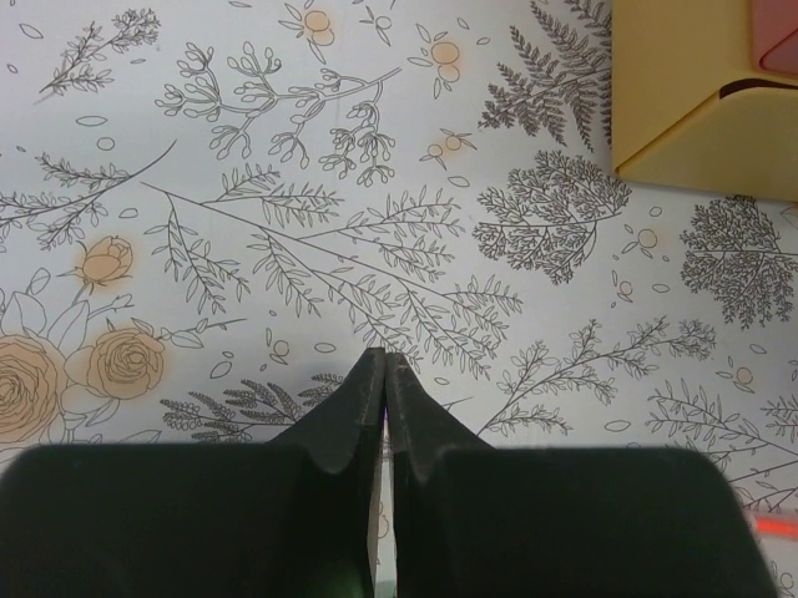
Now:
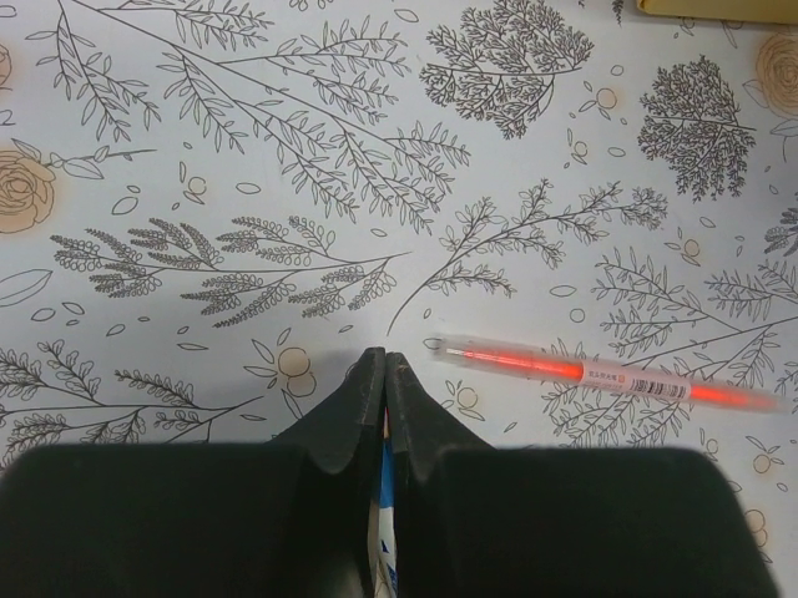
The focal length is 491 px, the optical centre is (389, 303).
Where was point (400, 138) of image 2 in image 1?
[458, 293]
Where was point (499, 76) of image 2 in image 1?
[545, 228]
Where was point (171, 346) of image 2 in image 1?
hidden
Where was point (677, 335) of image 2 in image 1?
[737, 464]
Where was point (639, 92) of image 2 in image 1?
[678, 230]
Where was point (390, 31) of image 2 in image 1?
[445, 197]
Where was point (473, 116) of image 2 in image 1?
[523, 266]
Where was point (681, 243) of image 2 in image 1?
[733, 371]
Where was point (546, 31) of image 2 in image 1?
[586, 183]
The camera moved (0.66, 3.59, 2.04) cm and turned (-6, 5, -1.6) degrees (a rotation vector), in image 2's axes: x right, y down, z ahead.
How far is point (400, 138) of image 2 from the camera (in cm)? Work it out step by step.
Same point in image 1: (458, 293)
Lens distortion: small
Corrected for the turn = (458, 293) rotated by (6, -5, 1.6) degrees = (416, 243)
Parallax in y = 243 - 138 = 105 px
Pixels from centre = 243 - 303 = -60 px
Depth = (focal length * move down - pixels from centre * move ahead) / parallax = (491 * 3.59 - (-60) * 2.04) / 105 = (1762.69 - (-122.4)) / 105 = 1885.09 / 105 = 18.0 cm
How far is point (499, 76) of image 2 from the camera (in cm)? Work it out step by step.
Same point in image 1: (545, 228)
Lens distortion: small
Corrected for the turn = (545, 228) rotated by (6, -5, 1.6) degrees = (504, 181)
Parallax in y = 181 - 76 = 105 px
Pixels from centre = 181 - 303 = -122 px
Depth = (focal length * move down - pixels from centre * move ahead) / parallax = (491 * 3.59 - (-122) * 2.04) / 105 = (1762.69 - (-248.88)) / 105 = 2011.57 / 105 = 19.2 cm
